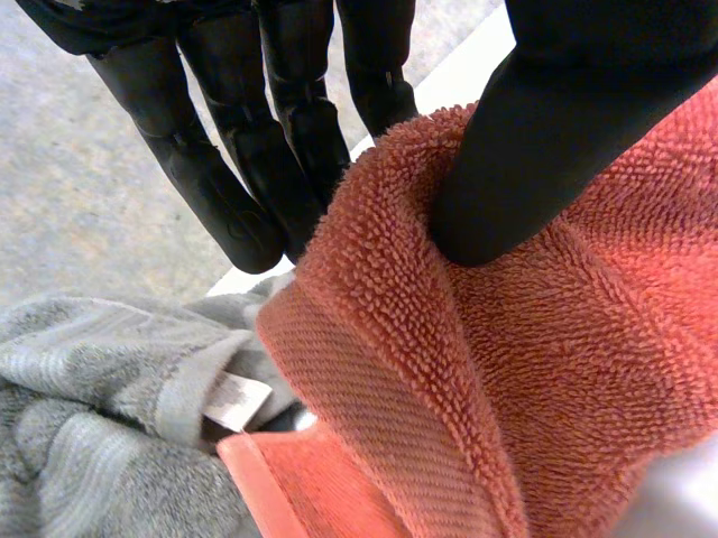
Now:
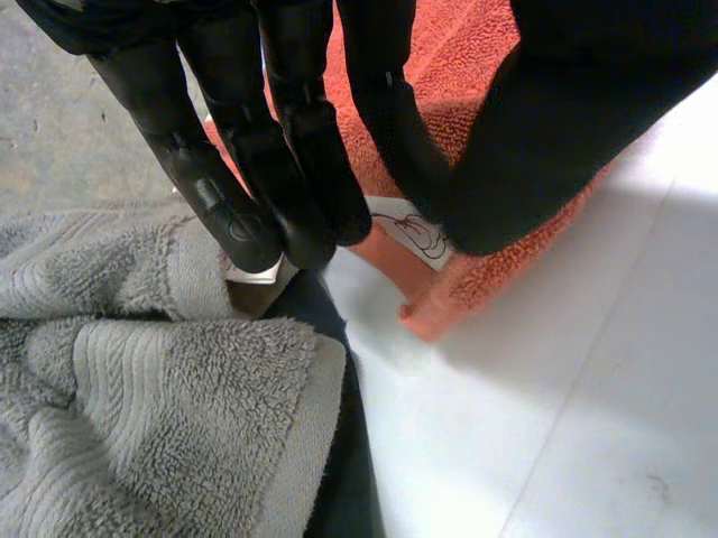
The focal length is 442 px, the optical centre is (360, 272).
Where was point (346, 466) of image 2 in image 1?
out of view
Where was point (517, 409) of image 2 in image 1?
out of view
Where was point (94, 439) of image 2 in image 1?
[34, 524]
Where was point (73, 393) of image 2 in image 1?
[38, 471]
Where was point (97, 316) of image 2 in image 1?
[90, 408]
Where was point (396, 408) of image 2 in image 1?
out of view
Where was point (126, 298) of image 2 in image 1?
[119, 401]
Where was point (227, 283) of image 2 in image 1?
[203, 418]
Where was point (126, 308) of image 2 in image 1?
[115, 409]
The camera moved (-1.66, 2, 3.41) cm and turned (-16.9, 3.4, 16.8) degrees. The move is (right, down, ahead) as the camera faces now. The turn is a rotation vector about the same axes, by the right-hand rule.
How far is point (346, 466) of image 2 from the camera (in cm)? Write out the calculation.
Same point in image 1: out of view, so can't triangulate
Estimated depth ≈ 16.3 cm
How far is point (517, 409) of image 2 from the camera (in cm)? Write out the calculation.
Same point in image 1: out of view, so can't triangulate
Estimated depth ≈ 13.3 cm
